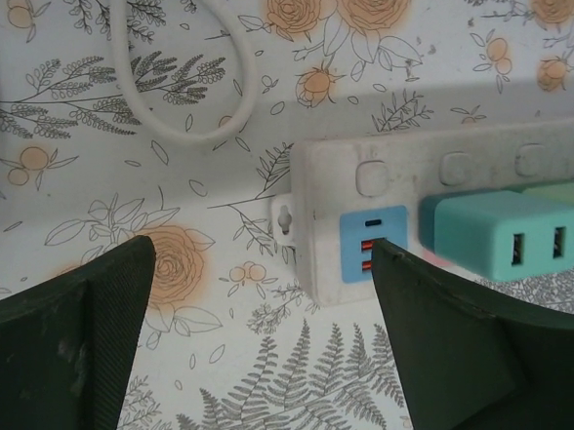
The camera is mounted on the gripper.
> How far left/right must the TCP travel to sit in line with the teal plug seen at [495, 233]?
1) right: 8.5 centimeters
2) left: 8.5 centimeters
1
